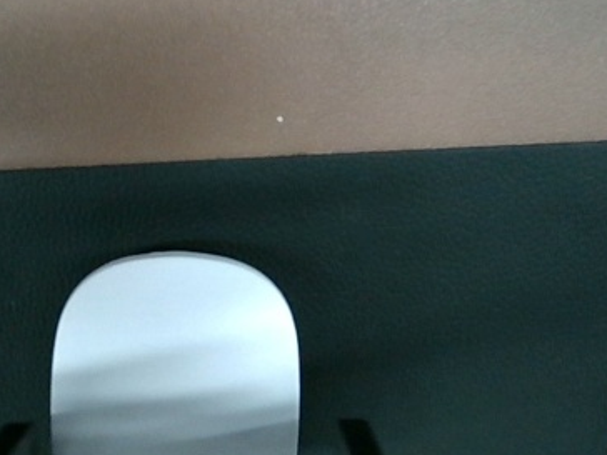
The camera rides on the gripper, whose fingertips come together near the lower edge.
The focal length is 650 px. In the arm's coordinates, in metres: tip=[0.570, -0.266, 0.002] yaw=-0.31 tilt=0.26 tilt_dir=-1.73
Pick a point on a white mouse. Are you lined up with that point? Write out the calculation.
White mouse: at (174, 410)
Where the gripper would land: (188, 444)
Error right in the image ~ -0.002 m
Error up in the image ~ 0.017 m
Image right, in the arm's axes = (cos(yaw), sin(yaw)) = (cos(-0.31), sin(-0.31)) = (0.952, -0.305)
Image up, in the arm's axes = (-sin(yaw), cos(yaw)) = (0.305, 0.952)
Move = error right * image right + error up * image up = -0.002 * (0.952, -0.305) + 0.017 * (0.305, 0.952) = (0.003, 0.017) m
Target = tip + move = (0.570, -0.266) + (0.003, 0.017) = (0.573, -0.249) m
Distance to move = sqrt(0.003**2 + 0.017**2) = 0.017 m
Lined up (within 0.02 m)? 0.017 < 0.02, so yes
